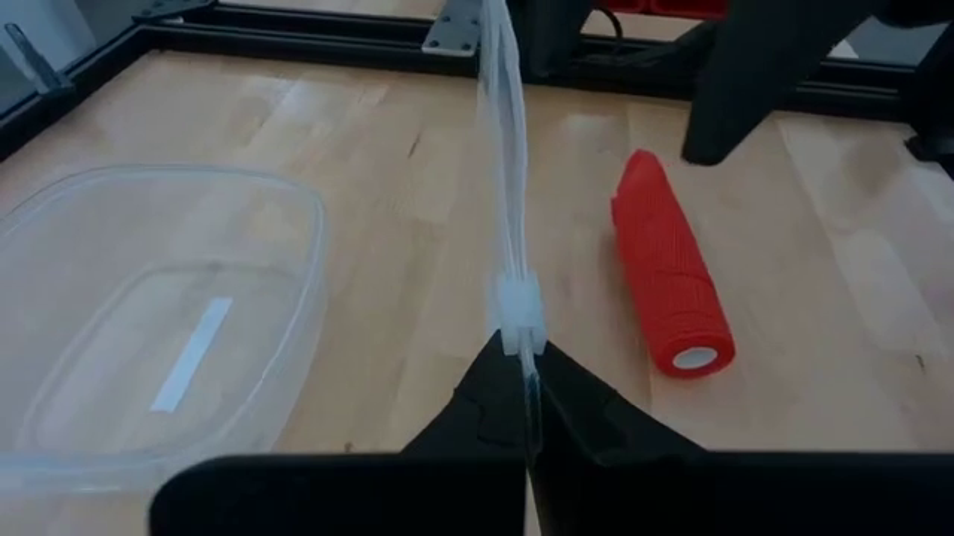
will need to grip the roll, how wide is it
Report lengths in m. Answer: About 0.041 m
